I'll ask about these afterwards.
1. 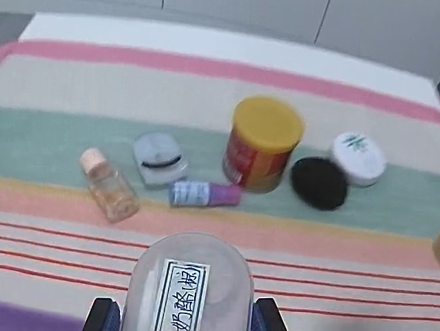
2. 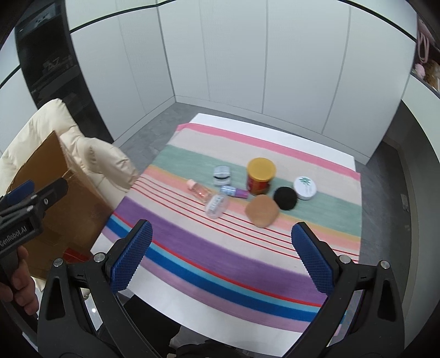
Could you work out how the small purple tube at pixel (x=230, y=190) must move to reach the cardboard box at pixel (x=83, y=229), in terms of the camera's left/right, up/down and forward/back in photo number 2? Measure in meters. 0.327 m left, 0.089 m down, 0.079 m back.
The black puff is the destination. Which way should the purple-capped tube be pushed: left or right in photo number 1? Right.
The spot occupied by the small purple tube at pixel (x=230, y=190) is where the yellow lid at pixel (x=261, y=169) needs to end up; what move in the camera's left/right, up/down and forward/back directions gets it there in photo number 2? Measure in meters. 0.061 m left, 0.043 m down, 0.027 m forward.
